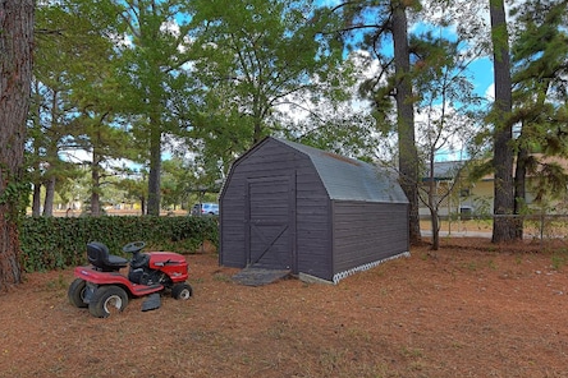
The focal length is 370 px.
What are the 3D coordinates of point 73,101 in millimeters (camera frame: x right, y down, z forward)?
(-9103, -3776, 15954)

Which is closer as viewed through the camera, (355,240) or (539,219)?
(355,240)

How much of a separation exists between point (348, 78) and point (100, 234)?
9864 mm

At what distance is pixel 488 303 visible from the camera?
5602 mm

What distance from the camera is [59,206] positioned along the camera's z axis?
57895 mm

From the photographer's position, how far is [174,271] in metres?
5.62

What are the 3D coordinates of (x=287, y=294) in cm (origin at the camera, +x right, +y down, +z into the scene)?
(6, 184, 635)

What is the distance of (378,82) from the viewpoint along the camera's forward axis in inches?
582

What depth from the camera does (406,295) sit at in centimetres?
620

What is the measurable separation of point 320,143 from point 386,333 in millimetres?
9528

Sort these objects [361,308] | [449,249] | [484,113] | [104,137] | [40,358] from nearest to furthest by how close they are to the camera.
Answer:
[40,358]
[361,308]
[484,113]
[449,249]
[104,137]

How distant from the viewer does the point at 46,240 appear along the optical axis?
8.08 meters

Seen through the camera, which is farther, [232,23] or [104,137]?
[104,137]

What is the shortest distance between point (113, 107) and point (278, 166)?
8837 millimetres

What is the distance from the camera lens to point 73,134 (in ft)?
51.7

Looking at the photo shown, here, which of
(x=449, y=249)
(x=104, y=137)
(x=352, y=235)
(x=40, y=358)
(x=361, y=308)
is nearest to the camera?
(x=40, y=358)

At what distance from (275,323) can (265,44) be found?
9.80m

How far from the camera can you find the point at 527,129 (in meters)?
11.1

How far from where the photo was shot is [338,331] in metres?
4.27

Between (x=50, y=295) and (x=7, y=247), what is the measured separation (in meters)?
1.16

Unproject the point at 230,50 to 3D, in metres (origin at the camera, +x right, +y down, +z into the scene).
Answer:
(-1.76, -4.60, 12.27)

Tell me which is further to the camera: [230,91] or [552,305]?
[230,91]

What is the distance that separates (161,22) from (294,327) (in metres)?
12.3
